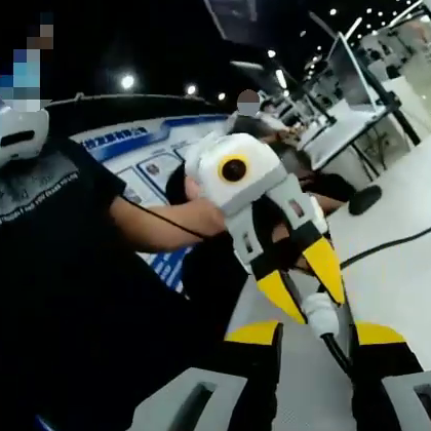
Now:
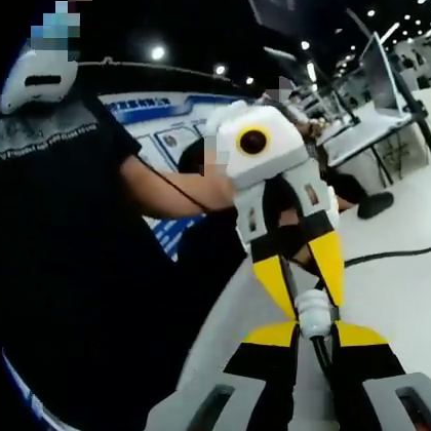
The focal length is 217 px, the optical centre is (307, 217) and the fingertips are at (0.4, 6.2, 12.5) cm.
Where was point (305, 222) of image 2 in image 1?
[295, 234]
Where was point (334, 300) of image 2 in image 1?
[335, 299]
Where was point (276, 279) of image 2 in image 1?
[280, 291]
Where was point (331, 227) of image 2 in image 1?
[320, 234]
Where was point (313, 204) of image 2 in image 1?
[299, 217]
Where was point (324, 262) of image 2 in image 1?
[320, 267]
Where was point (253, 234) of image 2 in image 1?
[251, 255]
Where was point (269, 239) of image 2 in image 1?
[266, 257]
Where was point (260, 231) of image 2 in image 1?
[256, 251]
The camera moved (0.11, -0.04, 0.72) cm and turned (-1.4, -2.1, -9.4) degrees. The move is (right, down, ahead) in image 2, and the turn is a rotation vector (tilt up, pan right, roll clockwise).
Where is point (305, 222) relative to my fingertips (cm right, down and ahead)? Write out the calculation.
Same point in image 1: (295, 234)
Lens distortion: small
Without the rotation = (295, 234) rotated by (1.4, 2.1, 9.4) degrees = (301, 227)
Parallax in y = 227 - 222 = 5 px, too small to triangulate
Estimated depth ~ 16.9 cm
Right of the camera = (x - centre x) * depth / focal length = (305 - 307) * 16.9 / 217 = -0.2 cm
Down from the camera = (y - centre y) * depth / focal length = (222 - 217) * 16.9 / 217 = 0.4 cm
Offset = (right, down, depth) - fingertips = (-0.2, 0.4, 16.9) - (0.4, 6.2, 12.5) = (-0.6, -5.8, 4.4) cm
Would the fingertips close on that exact spot? no
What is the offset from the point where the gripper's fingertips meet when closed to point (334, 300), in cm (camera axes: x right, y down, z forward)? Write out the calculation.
Same point in image 1: (335, 299)
Lens distortion: small
Without the rotation = (335, 299) rotated by (1.4, 2.1, 9.4) degrees = (329, 297)
Parallax in x = 329 - 334 = -5 px, too small to triangulate
Estimated depth ~ 14.2 cm
Right of the camera ~ 1.9 cm
Down from the camera ~ 5.7 cm
Offset = (right, down, depth) - fingertips = (1.9, 5.7, 14.2) - (0.4, 6.2, 12.5) = (1.5, -0.5, 1.7) cm
Would the fingertips close on that exact spot? no
